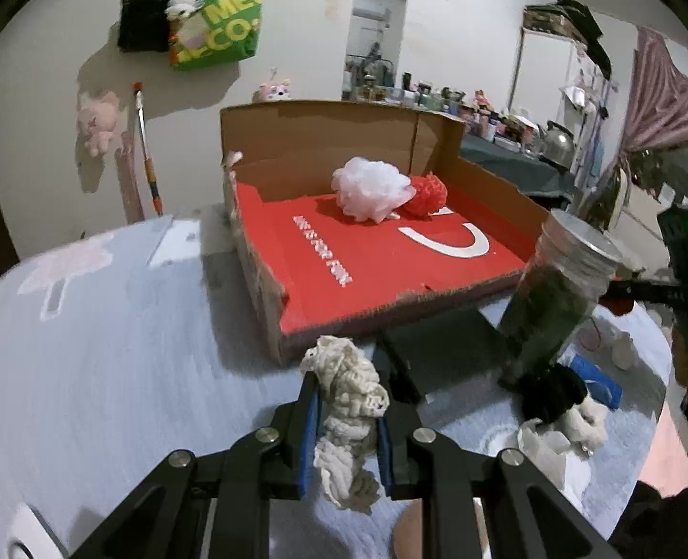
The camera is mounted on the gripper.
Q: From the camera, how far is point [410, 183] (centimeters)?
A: About 36.1 cm.
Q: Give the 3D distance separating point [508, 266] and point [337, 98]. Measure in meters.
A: It comes to 1.248 m.
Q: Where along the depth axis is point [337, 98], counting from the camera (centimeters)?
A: Looks like 120.4 cm.
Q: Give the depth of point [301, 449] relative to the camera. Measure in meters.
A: It's about 0.071 m away.
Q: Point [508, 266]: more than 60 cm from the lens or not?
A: No
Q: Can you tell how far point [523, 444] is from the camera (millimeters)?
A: Looks like 143 mm.
